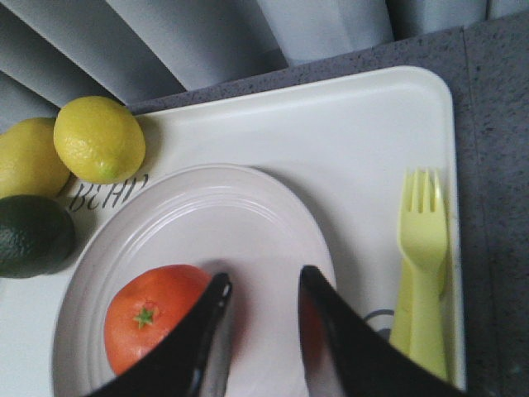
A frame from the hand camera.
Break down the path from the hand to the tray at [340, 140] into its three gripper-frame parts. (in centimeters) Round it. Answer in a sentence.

For the tool tip to get to the tray at [340, 140], move it 5 cm right, 1 cm up and 17 cm forward.

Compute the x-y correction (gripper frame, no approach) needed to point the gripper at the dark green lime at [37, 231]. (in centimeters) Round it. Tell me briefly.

Shift 17 cm left and 6 cm down.

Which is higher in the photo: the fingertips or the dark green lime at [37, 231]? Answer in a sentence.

The dark green lime at [37, 231] is higher in the photo.

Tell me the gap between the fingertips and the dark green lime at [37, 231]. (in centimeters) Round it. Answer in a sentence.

The dark green lime at [37, 231] sits 25 cm from the gripper's fingertips.

